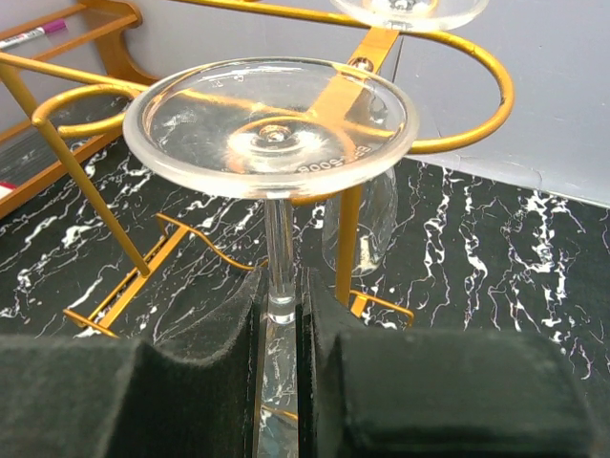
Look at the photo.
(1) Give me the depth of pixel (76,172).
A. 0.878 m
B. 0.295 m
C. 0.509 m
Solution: B
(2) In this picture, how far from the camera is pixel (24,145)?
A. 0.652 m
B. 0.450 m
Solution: A
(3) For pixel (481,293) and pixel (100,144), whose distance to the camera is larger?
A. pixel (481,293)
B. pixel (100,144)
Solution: B
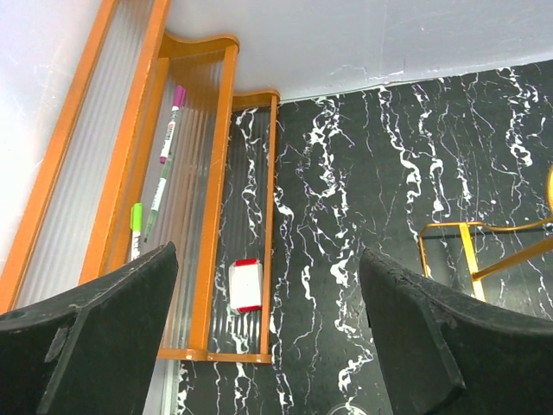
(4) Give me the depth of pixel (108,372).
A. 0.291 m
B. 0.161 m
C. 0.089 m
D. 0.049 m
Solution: C
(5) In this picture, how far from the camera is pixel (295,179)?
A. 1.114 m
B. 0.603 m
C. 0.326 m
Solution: B
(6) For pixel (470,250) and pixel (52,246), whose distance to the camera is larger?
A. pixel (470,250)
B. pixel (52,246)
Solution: A
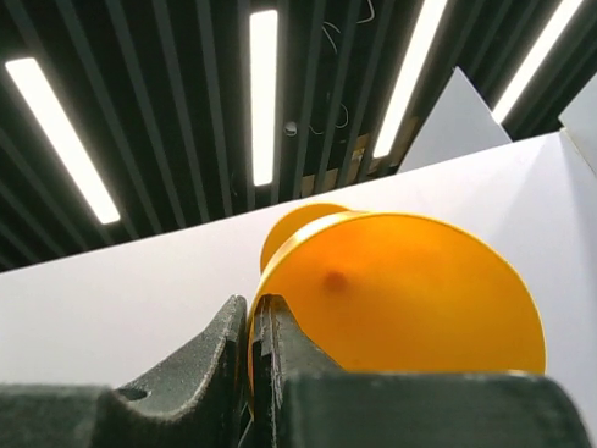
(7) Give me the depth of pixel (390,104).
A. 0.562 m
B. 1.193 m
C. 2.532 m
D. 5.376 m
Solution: C
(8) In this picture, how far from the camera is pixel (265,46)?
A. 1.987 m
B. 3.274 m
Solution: A
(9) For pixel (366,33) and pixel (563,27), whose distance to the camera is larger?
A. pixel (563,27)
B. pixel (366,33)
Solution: A
